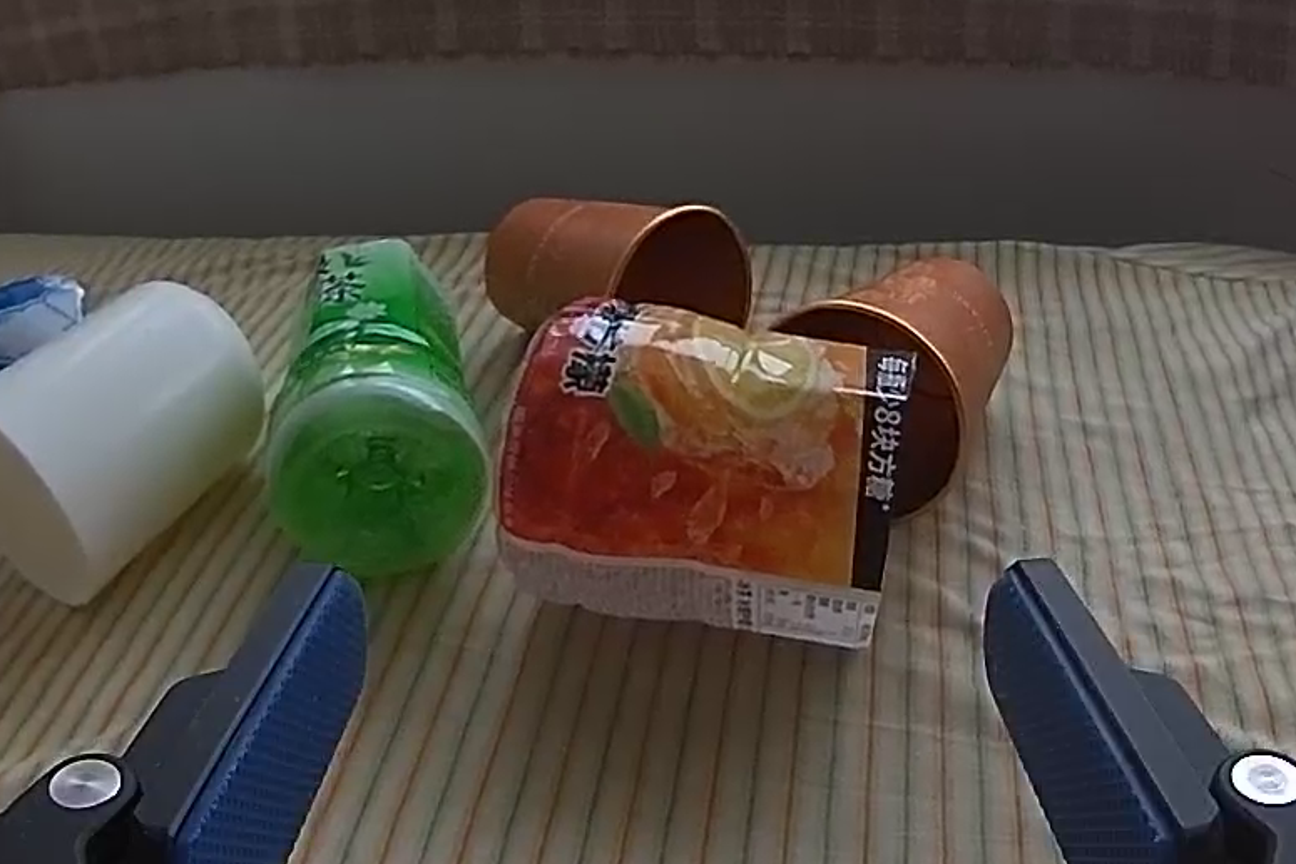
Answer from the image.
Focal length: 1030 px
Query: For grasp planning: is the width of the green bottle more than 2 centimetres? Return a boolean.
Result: True
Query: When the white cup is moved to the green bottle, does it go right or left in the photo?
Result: Right.
